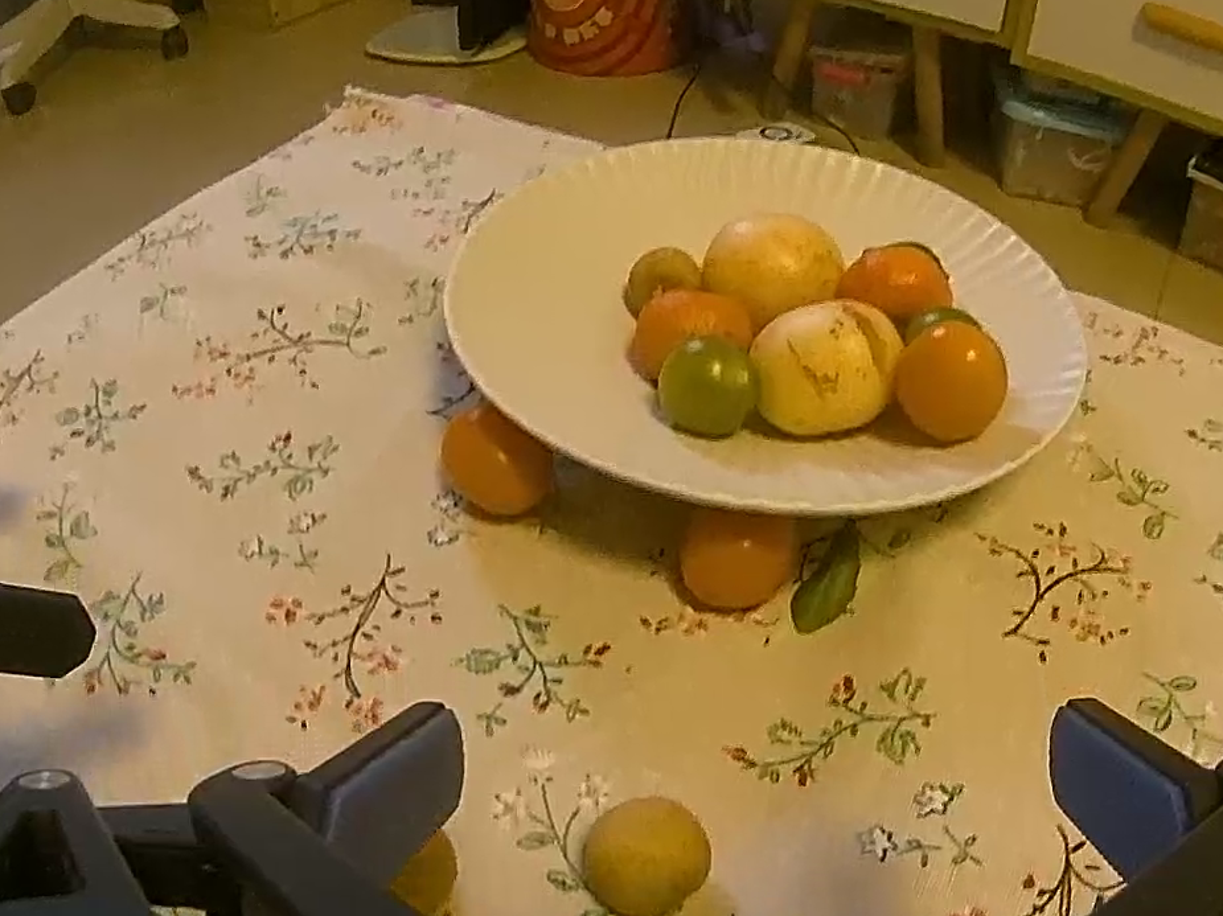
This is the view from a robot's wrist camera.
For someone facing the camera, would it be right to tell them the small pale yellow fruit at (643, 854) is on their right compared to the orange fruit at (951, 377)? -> yes
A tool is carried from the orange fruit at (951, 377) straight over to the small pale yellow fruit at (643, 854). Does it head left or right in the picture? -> left
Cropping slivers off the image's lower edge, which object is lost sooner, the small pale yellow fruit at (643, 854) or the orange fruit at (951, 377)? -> the small pale yellow fruit
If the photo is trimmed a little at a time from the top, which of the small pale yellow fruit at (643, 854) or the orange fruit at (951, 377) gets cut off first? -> the orange fruit
